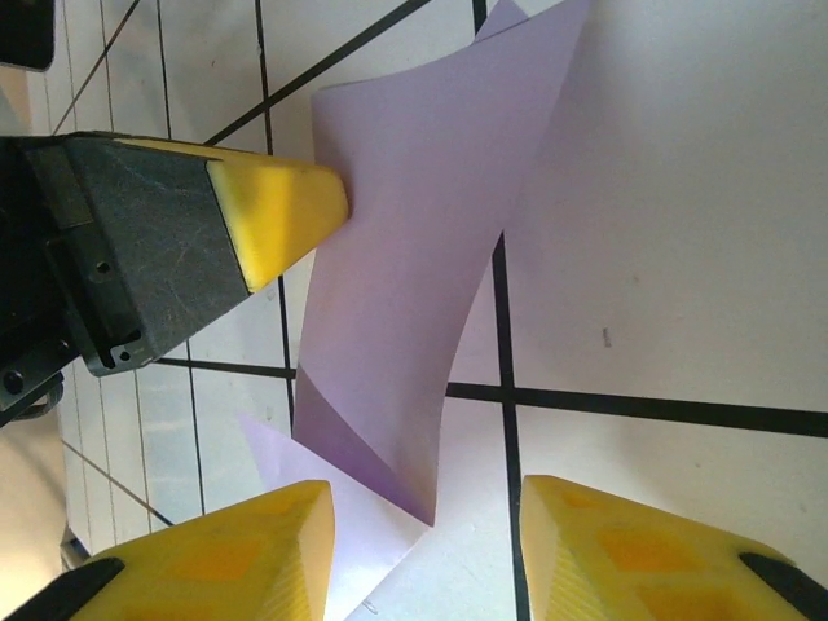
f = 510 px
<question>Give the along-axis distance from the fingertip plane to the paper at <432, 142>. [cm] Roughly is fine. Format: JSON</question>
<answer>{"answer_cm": 7}</answer>
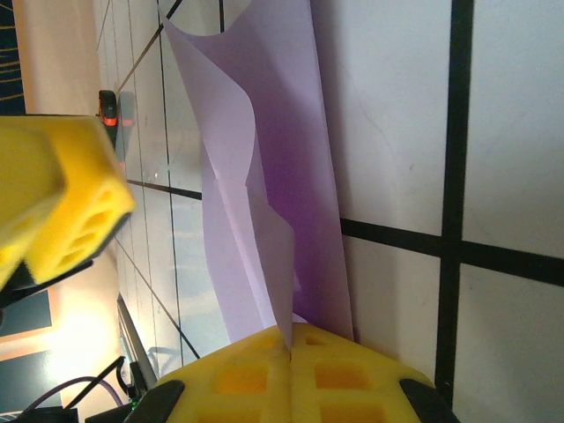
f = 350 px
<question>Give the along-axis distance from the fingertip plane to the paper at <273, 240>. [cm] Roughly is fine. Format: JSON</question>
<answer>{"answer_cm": 1}</answer>
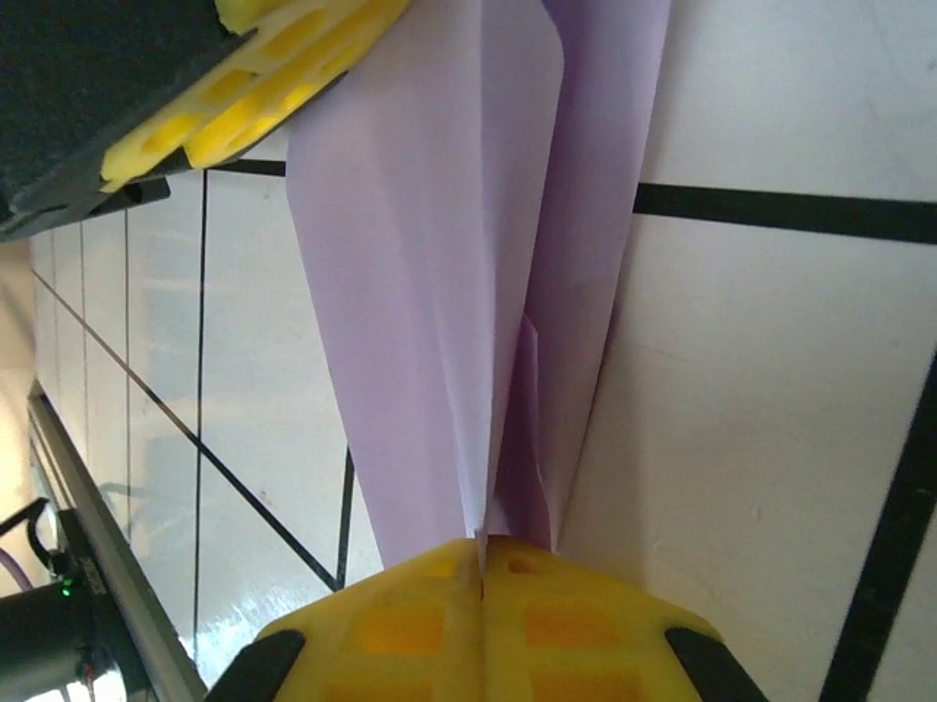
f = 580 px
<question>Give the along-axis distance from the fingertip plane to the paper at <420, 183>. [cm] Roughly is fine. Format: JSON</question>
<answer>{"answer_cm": 4}</answer>
